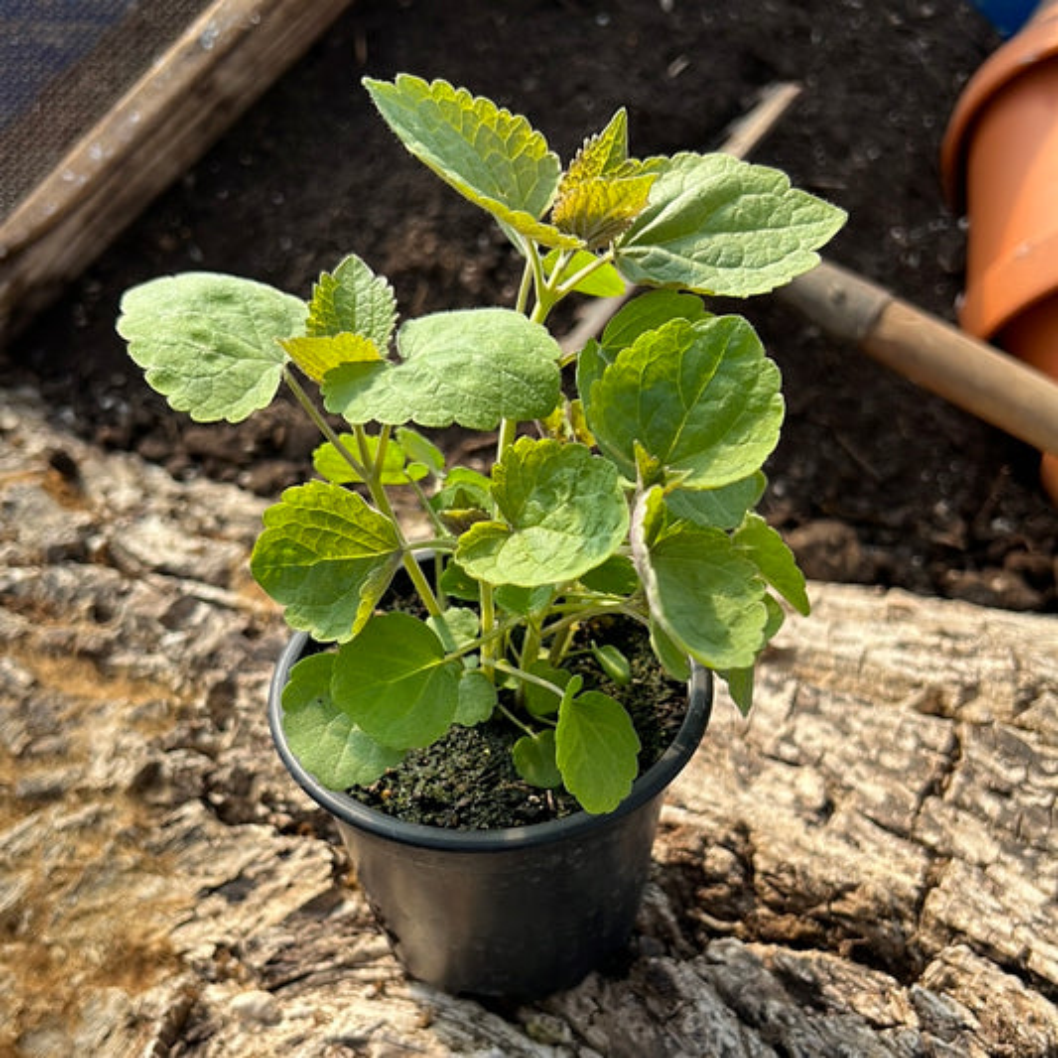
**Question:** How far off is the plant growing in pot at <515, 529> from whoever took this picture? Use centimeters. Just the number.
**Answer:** 34.1

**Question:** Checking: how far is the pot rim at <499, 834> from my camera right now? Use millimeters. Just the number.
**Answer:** 375

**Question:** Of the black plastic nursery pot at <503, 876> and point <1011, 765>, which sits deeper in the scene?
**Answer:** point <1011, 765>

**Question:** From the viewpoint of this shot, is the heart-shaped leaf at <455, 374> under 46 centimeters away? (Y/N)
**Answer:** Y

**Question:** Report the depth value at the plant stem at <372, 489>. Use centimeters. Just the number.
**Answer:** 36.8

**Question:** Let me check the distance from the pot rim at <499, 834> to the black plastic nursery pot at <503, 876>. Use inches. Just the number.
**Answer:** 0.9

